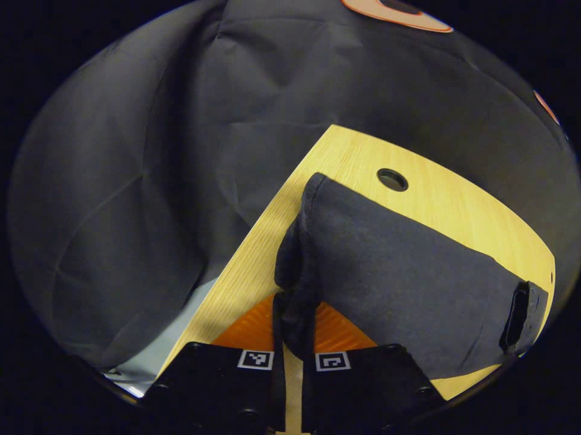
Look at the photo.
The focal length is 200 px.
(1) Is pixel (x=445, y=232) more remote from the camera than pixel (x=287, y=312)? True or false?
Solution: true
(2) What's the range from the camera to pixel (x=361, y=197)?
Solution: 23.5 cm
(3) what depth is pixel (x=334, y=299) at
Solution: 16.7 cm
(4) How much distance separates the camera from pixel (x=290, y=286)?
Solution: 17.0 cm
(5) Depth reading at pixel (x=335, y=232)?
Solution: 20.8 cm
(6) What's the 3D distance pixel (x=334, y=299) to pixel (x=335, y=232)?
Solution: 8.2 cm
